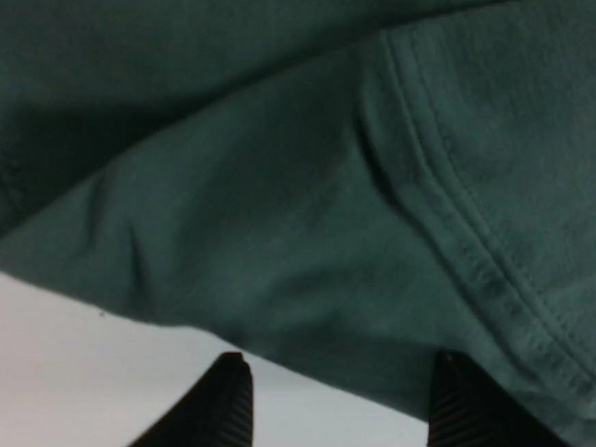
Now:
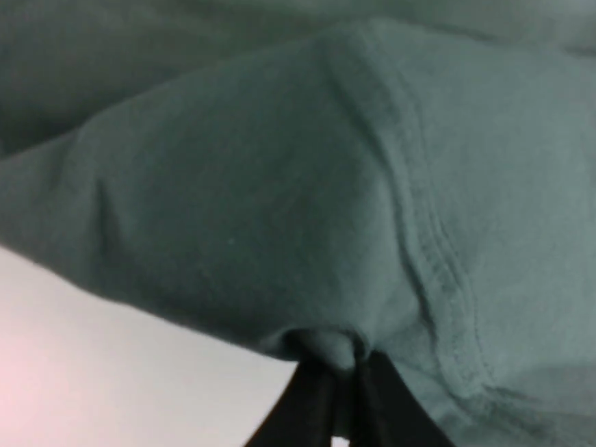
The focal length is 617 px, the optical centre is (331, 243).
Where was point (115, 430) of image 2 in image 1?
out of view
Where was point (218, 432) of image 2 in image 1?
out of view
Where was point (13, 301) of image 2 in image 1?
[22, 414]
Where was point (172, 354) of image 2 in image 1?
out of view
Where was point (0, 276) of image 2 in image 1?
out of view
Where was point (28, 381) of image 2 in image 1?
out of view
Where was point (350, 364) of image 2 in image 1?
on the gripper
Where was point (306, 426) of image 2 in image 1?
on the gripper
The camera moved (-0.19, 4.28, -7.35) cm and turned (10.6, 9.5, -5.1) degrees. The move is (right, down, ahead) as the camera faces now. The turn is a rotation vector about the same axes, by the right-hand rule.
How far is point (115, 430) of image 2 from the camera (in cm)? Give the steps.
Same point in image 1: out of view, so can't triangulate
Depth ≈ 22.4 cm
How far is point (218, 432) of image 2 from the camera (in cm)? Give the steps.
Same point in image 1: out of view, so can't triangulate
Depth ≈ 22.8 cm
